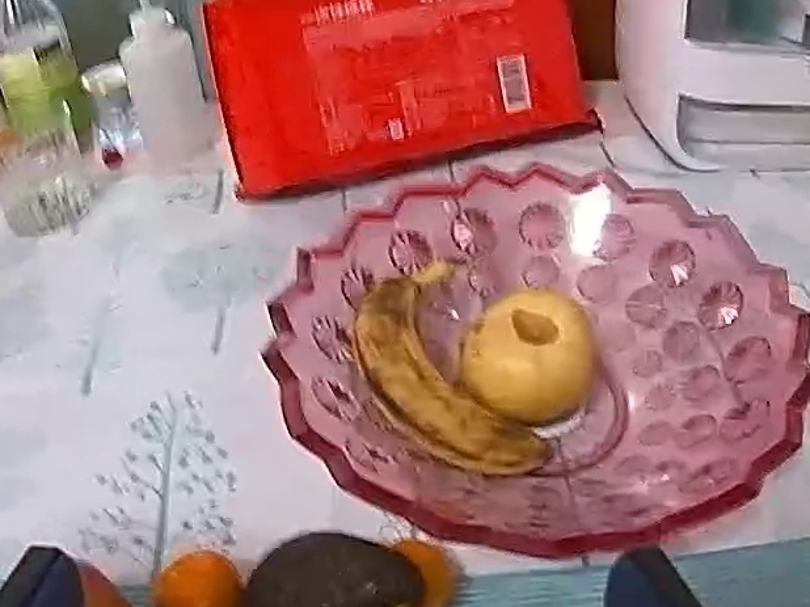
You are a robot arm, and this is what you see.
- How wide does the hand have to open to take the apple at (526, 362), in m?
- 0.066m.
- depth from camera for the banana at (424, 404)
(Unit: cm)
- 38.2cm.
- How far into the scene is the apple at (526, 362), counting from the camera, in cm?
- 38.1cm.
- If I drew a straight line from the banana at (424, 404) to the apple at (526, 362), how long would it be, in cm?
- 5.4cm.
